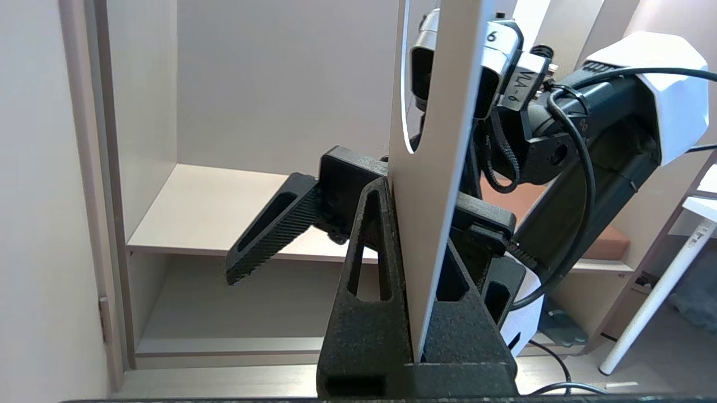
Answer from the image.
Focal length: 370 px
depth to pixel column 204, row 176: 100.7 cm.
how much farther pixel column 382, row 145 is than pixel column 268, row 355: 16.0 cm.
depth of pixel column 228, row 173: 105.5 cm.
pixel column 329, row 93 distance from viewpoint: 103.4 cm.
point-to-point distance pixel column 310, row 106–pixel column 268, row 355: 70.5 cm.
